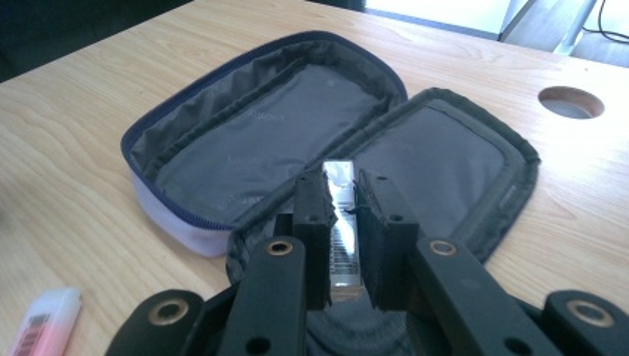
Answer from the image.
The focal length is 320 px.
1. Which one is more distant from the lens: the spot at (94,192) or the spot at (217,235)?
the spot at (94,192)
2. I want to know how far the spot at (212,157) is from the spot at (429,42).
approximately 0.285 metres
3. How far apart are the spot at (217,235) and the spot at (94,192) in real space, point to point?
approximately 0.138 metres
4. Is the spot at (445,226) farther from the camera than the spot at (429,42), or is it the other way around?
the spot at (429,42)
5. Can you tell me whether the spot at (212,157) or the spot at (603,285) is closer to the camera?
the spot at (603,285)
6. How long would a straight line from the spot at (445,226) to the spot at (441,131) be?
approximately 0.079 metres
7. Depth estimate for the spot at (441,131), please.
approximately 0.232 metres
